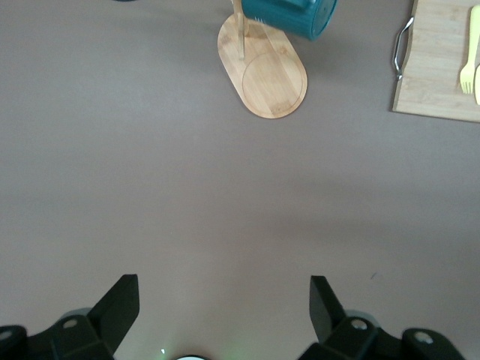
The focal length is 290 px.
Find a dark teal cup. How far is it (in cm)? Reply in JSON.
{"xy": [304, 18], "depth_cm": 33.1}
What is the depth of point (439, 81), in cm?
56.6
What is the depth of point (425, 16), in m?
0.547
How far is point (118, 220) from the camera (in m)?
0.633
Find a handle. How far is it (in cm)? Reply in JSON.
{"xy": [399, 69], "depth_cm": 57.3}
